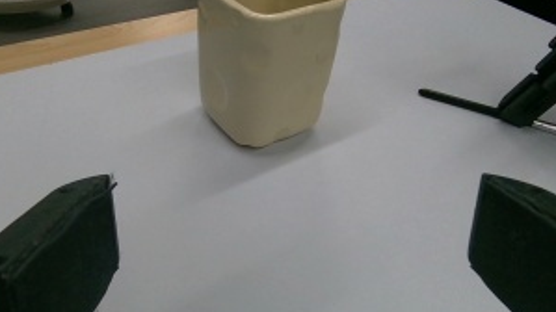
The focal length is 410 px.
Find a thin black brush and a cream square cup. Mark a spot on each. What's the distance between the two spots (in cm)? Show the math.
Thin black brush: at (458, 103), depth ≈ 37.5 cm
Cream square cup: at (272, 52), depth ≈ 25.0 cm
Offset in the image plane ≈ 18.0 cm
Depth offset = 37.5 − 25.0 = 12.5 cm
Distance = √(offset in the image plane² + depth offset²) = √(18.0² + 12.5²) = 21.9 cm
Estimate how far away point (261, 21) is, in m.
0.24
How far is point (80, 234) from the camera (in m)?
0.08
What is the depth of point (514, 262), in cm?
8.2
